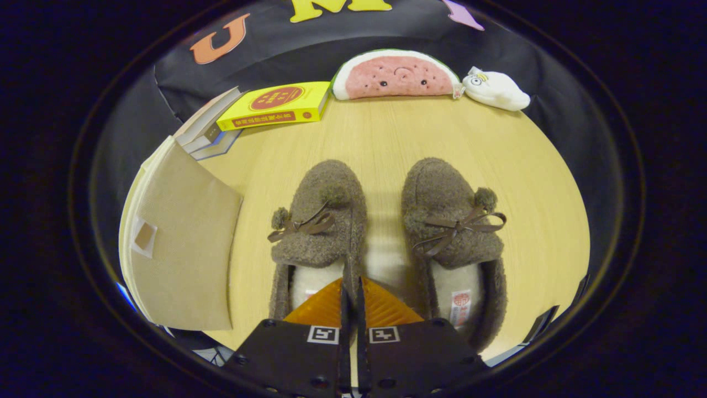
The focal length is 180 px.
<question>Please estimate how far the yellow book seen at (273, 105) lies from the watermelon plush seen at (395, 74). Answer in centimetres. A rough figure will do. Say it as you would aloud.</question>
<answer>Twenty-eight centimetres</answer>
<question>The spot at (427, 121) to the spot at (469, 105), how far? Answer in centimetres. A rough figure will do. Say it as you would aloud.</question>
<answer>Eighteen centimetres</answer>
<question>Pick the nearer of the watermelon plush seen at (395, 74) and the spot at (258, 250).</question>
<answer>The spot at (258, 250)</answer>
